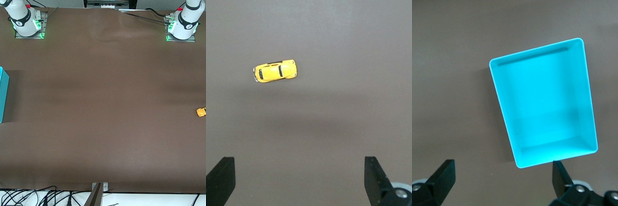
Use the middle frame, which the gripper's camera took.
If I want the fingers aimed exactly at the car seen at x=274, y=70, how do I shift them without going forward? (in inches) 3 left, then 2 up
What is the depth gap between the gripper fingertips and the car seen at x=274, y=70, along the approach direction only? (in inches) 15
